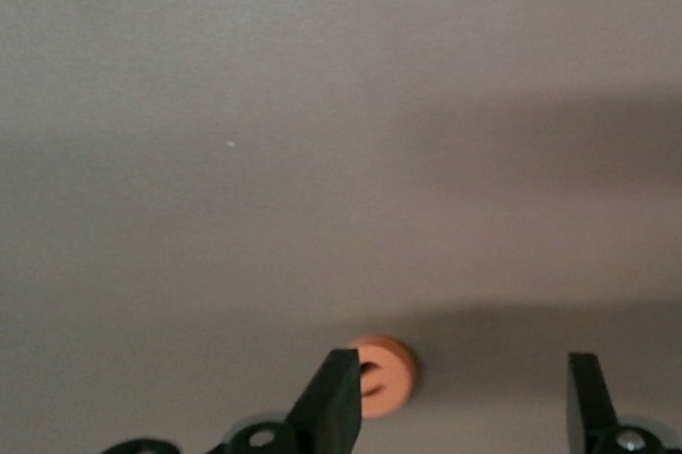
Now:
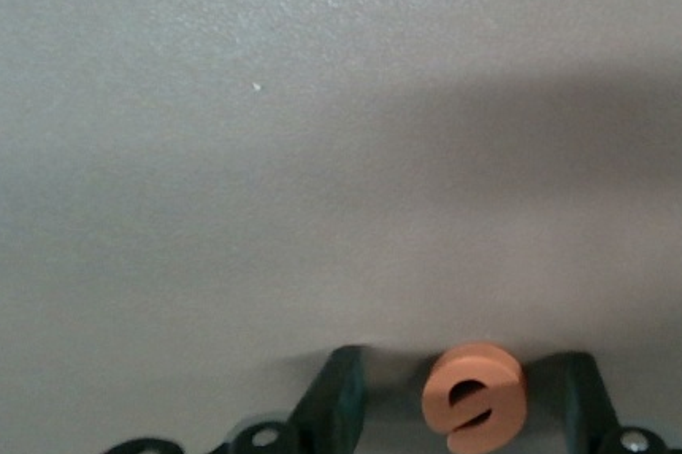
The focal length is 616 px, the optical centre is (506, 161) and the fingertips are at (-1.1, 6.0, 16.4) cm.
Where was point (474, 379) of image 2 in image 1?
[373, 361]
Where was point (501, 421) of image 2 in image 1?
[390, 394]
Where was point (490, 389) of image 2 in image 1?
[384, 370]
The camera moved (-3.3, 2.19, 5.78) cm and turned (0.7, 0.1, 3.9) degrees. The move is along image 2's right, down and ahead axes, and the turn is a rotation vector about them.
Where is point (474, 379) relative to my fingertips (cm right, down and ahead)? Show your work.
Match in image 1: (373, 361)
Lens distortion: small
With the camera's turn undone = (373, 361) rotated by (-0.7, -0.1, -3.9) degrees = (386, 378)
Shift in x = 386 − 474 = -88 px
Pixels from centre = 386 − 506 = -120 px
Depth = (focal length × move right − pixels from centre × move ahead) / shift = (616 × (-3.3) − (-120) × 5.78) / (-88) = (-2032.8 − (-693.6)) / (-88) = -1339.2 / (-88) = 15.2 cm
Right of the camera = (x − centre x) × depth / focal length = (474 − 506) × 15.2 / 616 = -0.8 cm
Down from the camera = (y − centre y) × depth / focal length = (379 − 161) × 15.2 / 616 = 5.4 cm
Offset = (right, down, depth) − fingertips = (-0.8, 5.4, 15.2) − (-1.1, 6.0, 16.4) = (0.3, -0.6, -1.2) cm
Would closing now pinch that exact spot? yes
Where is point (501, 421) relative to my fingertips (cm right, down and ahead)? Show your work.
Match in image 1: (390, 394)
Lens distortion: small
With the camera's turn undone = (390, 394) rotated by (-0.7, -0.1, -3.9) degrees = (405, 410)
Shift in x = 405 − 501 = -96 px
Pixels from centre = 405 − 506 = -101 px
Depth = (focal length × move right − pixels from centre × move ahead) / shift = (616 × (-3.3) − (-101) × 5.78) / (-96) = (-2032.8 − (-583.78)) / (-96) = -1449.02 / (-96) = 15.1 cm
Right of the camera = (x − centre x) × depth / focal length = (501 − 506) × 15.1 / 616 = -0.1 cm
Down from the camera = (y − centre y) × depth / focal length = (421 − 161) × 15.1 / 616 = 6.4 cm
Offset = (right, down, depth) − fingertips = (-0.1, 6.4, 15.1) − (-1.1, 6.0, 16.4) = (1.0, 0.4, -1.3) cm
Would closing now pinch that exact spot? yes
